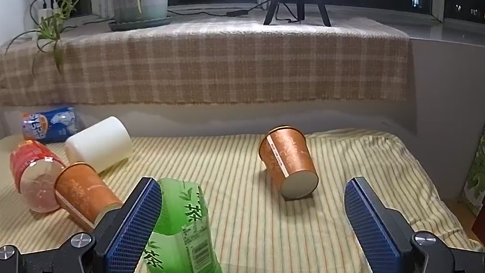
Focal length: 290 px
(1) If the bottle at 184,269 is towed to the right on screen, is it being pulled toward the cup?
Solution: yes
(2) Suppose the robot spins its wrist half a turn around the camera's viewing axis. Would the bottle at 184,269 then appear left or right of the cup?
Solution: right
